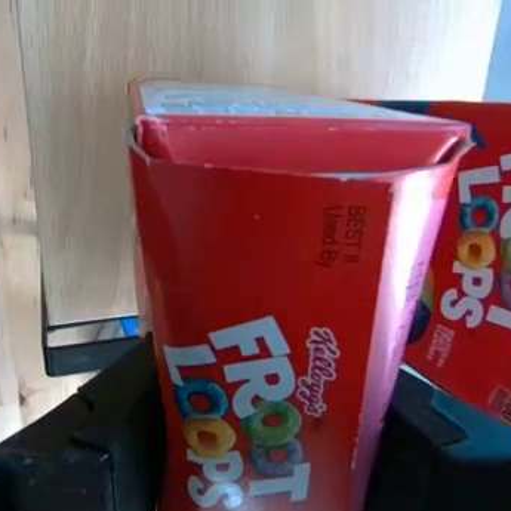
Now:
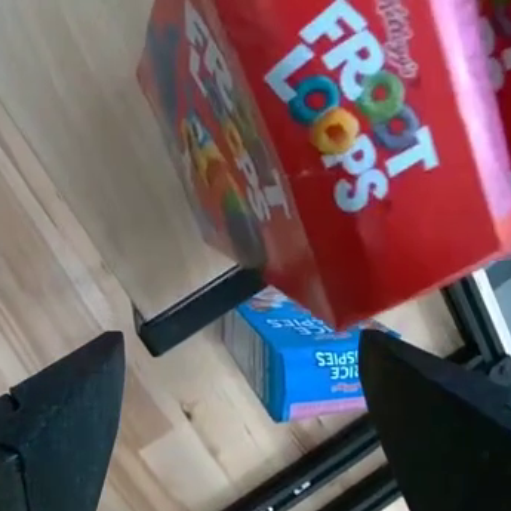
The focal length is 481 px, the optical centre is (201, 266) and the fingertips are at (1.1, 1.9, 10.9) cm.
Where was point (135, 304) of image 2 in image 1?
[46, 302]
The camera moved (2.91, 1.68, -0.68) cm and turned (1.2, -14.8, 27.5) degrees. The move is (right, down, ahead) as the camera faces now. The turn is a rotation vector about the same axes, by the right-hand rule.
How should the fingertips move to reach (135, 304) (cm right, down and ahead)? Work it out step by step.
In image 1: (46, 302)
Lens distortion: small
Without the rotation = (46, 302) rotated by (-1.2, 14.8, -27.5) degrees = (205, 346)
Disparity in x = 205 - 135 = 70 px
Pixels from centre = 205 - 201 = 4 px
Depth = (focal length × move right - pixels from centre × move ahead) / disparity = (481 × 2.91 - 4 × (-0.68)) / 70 = (1399.71 - (-2.72)) / 70 = 1402.43 / 70 = 20.0 cm
Right of the camera = (x - centre x) × depth / focal length = (135 - 201) × 20.0 / 481 = -2.7 cm
Down from the camera = (y - centre y) × depth / focal length = (304 - 266) × 20.0 / 481 = 1.6 cm
From the fingertips = (right, down, depth) - fingertips = (-2.7, 1.6, 20.0) - (1.1, 1.9, 10.9) = (-3.8, -0.3, 9.1) cm
Between the fingers? no
